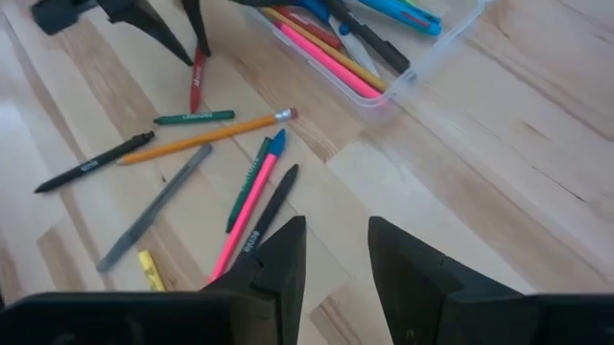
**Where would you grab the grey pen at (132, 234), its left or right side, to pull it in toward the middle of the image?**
right

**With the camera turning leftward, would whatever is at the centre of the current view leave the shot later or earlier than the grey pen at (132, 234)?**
earlier

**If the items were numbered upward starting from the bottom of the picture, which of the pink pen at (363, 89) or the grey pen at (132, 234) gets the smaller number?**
the grey pen

